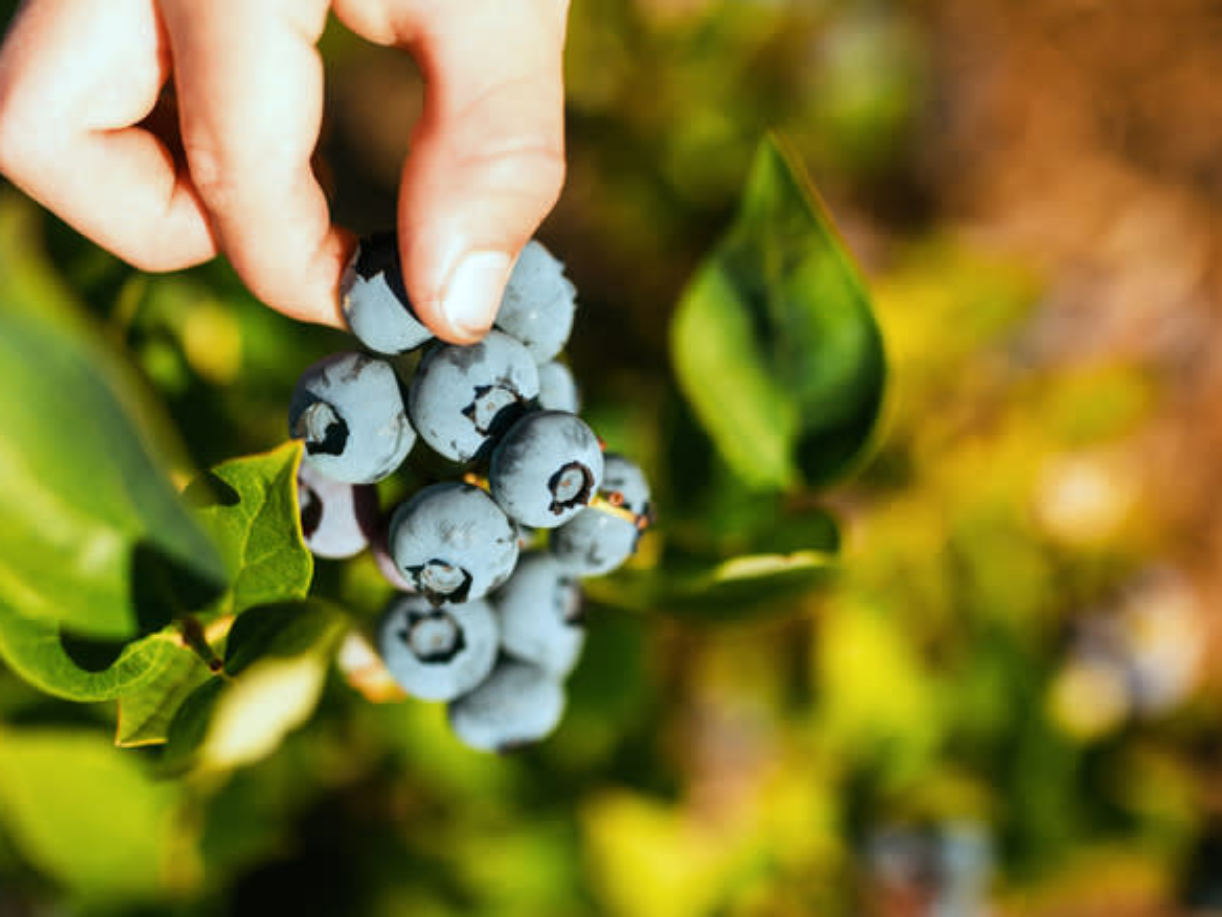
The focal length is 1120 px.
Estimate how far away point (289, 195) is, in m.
0.142
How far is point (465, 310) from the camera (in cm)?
13.5
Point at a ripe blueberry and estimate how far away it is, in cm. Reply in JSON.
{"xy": [350, 417], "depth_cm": 13.7}
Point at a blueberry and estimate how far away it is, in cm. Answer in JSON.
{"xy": [471, 394], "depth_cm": 13.4}
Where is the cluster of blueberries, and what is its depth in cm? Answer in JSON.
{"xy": [465, 524], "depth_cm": 13.5}
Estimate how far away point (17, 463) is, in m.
0.099
